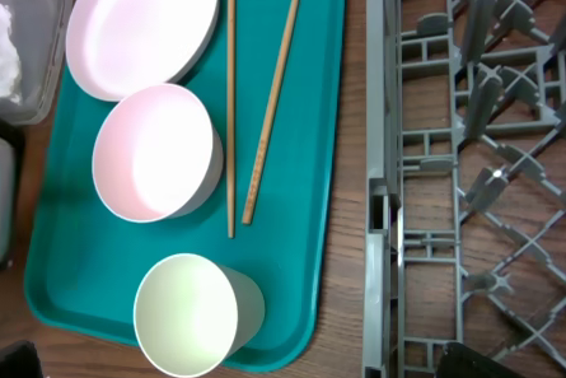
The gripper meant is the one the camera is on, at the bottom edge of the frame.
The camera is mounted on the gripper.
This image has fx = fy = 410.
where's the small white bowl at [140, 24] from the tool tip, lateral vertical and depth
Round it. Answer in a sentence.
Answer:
Travel 10 centimetres to the left, 7 centimetres up and 40 centimetres forward.
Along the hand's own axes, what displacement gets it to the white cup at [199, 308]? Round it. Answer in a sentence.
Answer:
In the end effector's own frame, reaching the white cup at [199, 308] takes a move of 3 centimetres to the left, 11 centimetres down and 16 centimetres forward.
